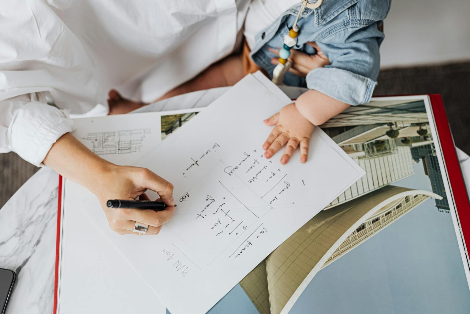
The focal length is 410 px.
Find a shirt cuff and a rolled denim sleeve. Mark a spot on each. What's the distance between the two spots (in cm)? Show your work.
Shirt cuff: pixel (341, 85), depth ≈ 60.2 cm
Rolled denim sleeve: pixel (348, 69), depth ≈ 61.1 cm
Gap across the image ≈ 2.8 cm
Depth gap = 61.1 - 60.2 = 0.9 cm
Straight-line distance = √(gap across the image² + depth gap²) = √(2.8² + 0.9²) = 2.9 cm
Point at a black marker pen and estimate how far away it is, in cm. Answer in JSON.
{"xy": [137, 204], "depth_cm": 51.2}
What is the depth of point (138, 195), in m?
0.56
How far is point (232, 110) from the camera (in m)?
0.63
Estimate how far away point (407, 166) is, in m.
0.61
